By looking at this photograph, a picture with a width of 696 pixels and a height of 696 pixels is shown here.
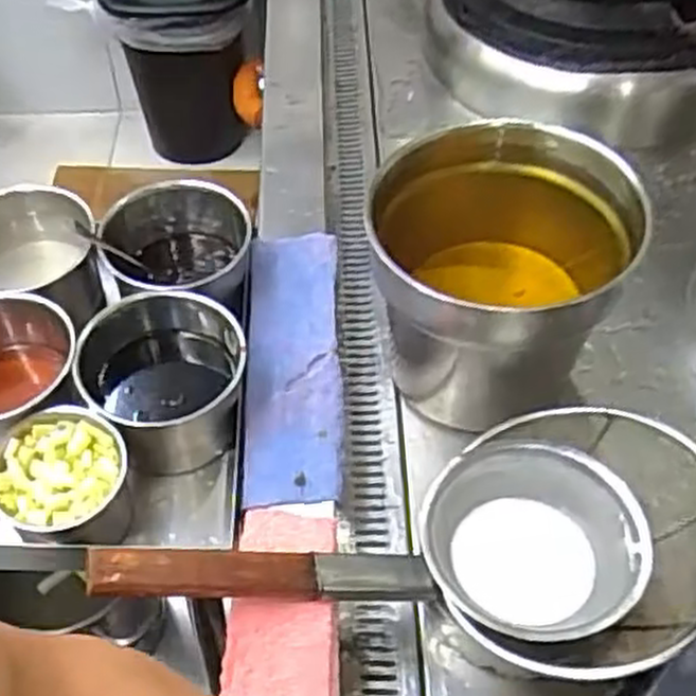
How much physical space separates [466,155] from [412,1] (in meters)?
0.756

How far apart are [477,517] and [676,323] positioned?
1.131 ft

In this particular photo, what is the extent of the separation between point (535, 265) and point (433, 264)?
0.315ft

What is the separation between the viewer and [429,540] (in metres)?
0.715

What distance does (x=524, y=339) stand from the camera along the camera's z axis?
0.754 m

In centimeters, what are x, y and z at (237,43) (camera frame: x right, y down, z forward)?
(-26.9, -70.2, 201.2)

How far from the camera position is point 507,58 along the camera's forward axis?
124.9cm

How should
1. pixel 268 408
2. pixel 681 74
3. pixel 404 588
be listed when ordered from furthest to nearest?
pixel 681 74 > pixel 268 408 > pixel 404 588

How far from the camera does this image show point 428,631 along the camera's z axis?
766 millimetres

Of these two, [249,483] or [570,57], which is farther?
[570,57]

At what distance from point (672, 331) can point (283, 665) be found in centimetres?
56.5

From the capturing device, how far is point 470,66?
1.289 m

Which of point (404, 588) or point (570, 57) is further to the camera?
point (570, 57)

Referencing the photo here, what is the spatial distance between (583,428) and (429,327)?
0.525 ft

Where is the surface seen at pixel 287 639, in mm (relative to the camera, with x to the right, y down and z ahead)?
(-50, 232, 656)

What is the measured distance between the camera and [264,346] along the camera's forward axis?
33.68 inches

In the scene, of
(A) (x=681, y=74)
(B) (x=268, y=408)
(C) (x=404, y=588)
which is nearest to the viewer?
(C) (x=404, y=588)

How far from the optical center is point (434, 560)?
703mm

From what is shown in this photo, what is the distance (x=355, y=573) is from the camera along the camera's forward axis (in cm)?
69.7

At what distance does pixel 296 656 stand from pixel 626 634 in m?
0.260

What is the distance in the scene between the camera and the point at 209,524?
0.792m

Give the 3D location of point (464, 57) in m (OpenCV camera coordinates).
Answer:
(0.158, -0.415, 1.295)

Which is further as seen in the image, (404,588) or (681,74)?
(681,74)
